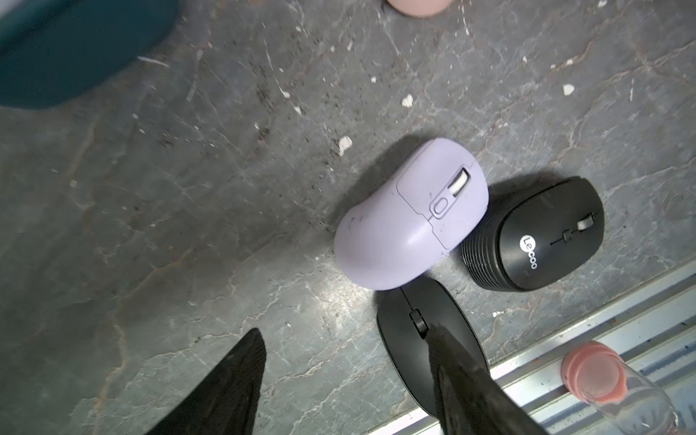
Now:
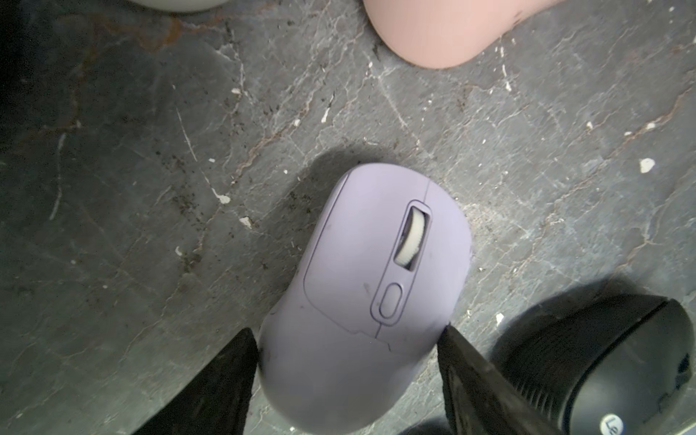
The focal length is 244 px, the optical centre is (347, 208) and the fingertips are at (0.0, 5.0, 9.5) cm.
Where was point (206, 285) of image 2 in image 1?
[270, 149]
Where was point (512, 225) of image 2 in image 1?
[471, 125]
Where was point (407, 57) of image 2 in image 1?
[402, 9]
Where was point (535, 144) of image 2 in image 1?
[486, 70]
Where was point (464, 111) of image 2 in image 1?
[438, 46]
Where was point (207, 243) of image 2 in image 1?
[274, 122]
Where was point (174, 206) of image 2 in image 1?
[257, 96]
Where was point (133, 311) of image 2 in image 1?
[226, 162]
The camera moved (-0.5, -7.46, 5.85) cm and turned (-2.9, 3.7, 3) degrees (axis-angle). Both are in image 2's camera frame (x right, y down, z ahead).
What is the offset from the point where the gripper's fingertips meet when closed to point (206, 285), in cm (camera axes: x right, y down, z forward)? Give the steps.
Match in image 1: (270, 149)
Lens distortion: small
Without the rotation = (270, 149) rotated by (2.9, -3.7, -3) degrees = (248, 139)
Shift in y = 139 - 285 = -146 px
Pixels from centre = 139 - 208 = -69 px
Depth = (focal length * move down - pixels from centre * move ahead) / shift = (244 * (-7.46) - (-69) * 5.85) / (-146) = (-1820.24 - (-403.65)) / (-146) = -1416.59 / (-146) = 9.7 cm
Right of the camera ~ -5.6 cm
Down from the camera ~ 2.9 cm
Offset = (right, down, depth) - fingertips = (-5.6, 2.9, 9.7) - (0.0, 5.0, 9.5) = (-5.6, -2.1, 0.2) cm
Is that point where the fingertips would close? no
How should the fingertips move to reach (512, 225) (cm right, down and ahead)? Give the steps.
Match in image 1: (471, 125)
Lens distortion: small
Without the rotation = (471, 125) rotated by (2.9, -3.7, -3) degrees = (449, 108)
Shift in y = 108 - 225 = -117 px
Pixels from centre = 108 - 208 = -100 px
Depth = (focal length * move down - pixels from centre * move ahead) / shift = (244 * (-7.46) - (-100) * 5.85) / (-117) = (-1820.24 - (-585)) / (-117) = -1235.24 / (-117) = 10.6 cm
Right of the camera = (x - centre x) * depth / focal length = (512 - 347) * 10.6 / 244 = 7.2 cm
Down from the camera = (y - centre y) * depth / focal length = (225 - 208) * 10.6 / 244 = 0.7 cm
Offset = (right, down, depth) - fingertips = (7.2, 0.7, 10.6) - (0.0, 5.0, 9.5) = (7.2, -4.3, 1.1) cm
Is that point where the fingertips would close? no
